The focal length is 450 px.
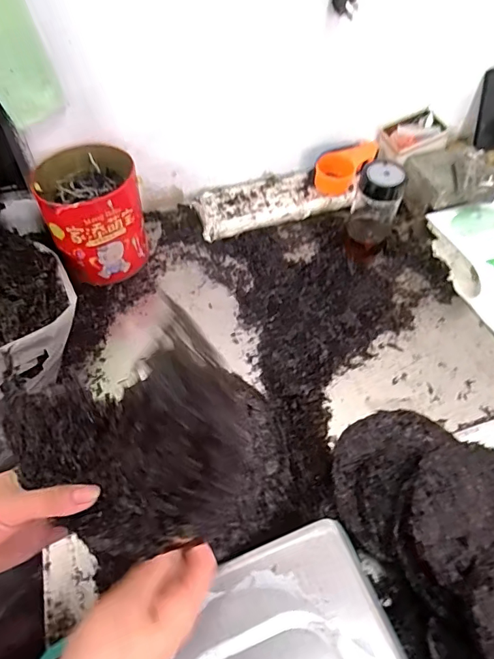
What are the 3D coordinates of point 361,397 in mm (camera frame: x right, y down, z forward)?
(180, 107, 718)

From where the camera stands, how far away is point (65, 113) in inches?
29.01

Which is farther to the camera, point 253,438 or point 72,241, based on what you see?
point 72,241

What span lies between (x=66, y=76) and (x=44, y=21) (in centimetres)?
10.2

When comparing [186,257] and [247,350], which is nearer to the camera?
[247,350]

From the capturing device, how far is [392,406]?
2.333ft

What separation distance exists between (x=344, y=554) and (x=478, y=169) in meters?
0.78

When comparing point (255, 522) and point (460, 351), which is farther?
point (460, 351)

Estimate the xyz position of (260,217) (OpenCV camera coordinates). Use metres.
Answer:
(0.026, -0.226, 0.904)

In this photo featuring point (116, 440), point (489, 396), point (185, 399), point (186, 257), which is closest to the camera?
point (185, 399)

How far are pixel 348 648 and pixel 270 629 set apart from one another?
0.218 feet

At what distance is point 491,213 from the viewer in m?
0.89

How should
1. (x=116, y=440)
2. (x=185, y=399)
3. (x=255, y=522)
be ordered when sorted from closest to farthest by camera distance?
1. (x=185, y=399)
2. (x=116, y=440)
3. (x=255, y=522)

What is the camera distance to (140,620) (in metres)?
0.27

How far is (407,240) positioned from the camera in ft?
3.02

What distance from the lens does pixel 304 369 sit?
72.2 centimetres

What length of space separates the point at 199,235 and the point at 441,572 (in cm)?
67.0

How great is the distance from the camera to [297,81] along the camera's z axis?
844mm

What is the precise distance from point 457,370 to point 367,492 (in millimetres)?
279

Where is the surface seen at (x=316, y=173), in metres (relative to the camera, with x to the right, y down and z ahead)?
(0.145, -0.328, 0.947)

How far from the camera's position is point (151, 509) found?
29.2 cm

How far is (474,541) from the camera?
54.0 cm

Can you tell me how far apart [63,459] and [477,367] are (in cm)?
67.0
